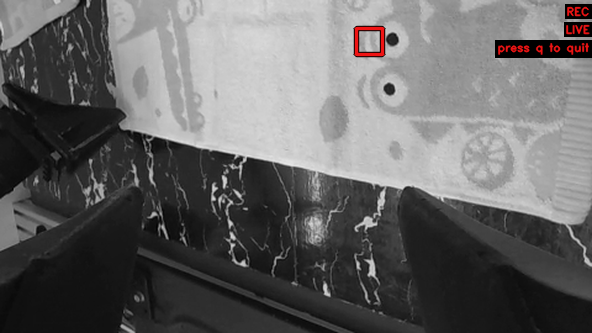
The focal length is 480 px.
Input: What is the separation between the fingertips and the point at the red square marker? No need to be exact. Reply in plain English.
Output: Distance is 9 inches.
